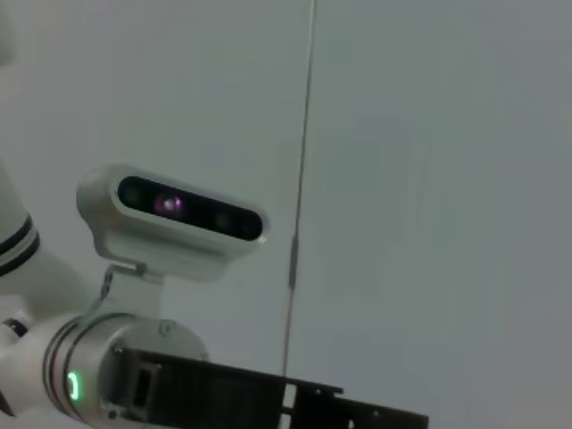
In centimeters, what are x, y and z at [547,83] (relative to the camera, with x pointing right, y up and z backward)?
(22.0, 11.1, -80.8)

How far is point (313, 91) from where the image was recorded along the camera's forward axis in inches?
31.12

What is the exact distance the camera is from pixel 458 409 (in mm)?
841

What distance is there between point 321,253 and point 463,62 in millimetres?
198

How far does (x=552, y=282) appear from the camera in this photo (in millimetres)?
833

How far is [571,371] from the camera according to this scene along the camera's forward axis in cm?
84.7

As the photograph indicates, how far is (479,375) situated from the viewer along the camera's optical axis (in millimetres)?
839

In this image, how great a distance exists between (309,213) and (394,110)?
0.367 feet

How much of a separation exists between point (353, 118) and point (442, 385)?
0.246 metres

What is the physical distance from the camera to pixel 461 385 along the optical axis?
0.838m

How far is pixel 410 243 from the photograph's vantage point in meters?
0.816

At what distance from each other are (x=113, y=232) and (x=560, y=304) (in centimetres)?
47.9

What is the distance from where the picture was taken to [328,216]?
806mm

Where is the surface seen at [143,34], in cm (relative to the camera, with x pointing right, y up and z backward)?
(-11.3, 14.4, -77.2)

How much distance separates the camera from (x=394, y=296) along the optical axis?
821 millimetres

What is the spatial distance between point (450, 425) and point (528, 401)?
0.073m

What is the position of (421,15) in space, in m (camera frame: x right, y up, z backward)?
(0.112, 0.164, -0.791)

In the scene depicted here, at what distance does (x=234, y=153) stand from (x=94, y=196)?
1.030ft
